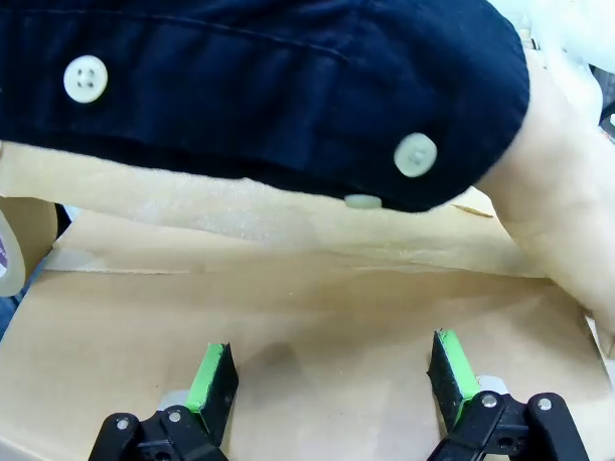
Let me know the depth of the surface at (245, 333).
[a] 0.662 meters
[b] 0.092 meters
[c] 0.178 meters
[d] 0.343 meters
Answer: [c] 0.178 meters
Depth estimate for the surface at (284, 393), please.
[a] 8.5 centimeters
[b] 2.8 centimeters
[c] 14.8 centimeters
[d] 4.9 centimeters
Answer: [c] 14.8 centimeters
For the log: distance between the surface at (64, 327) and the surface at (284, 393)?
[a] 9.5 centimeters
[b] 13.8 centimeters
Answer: [b] 13.8 centimeters
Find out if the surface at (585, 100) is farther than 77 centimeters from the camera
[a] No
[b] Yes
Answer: [a] No
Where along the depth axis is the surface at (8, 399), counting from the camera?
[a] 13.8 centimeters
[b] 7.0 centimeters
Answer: [a] 13.8 centimeters
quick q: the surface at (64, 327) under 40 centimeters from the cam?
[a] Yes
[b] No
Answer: [a] Yes
